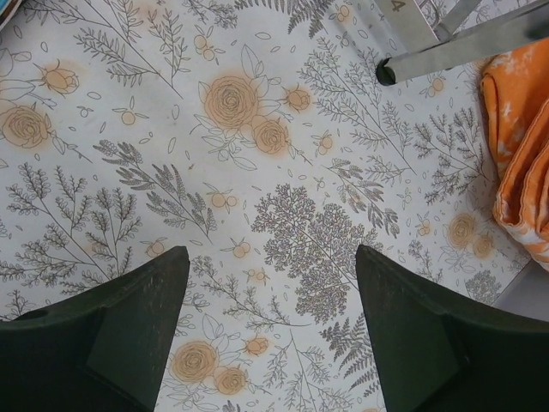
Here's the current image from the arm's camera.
Measured at the fingertips, my distance to the orange cloth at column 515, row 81 is 33 centimeters.
